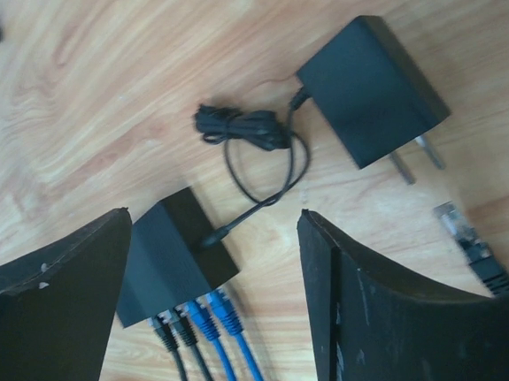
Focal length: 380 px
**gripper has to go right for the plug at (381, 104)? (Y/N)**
Y

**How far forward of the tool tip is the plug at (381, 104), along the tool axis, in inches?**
1.0 in in the pointing direction.

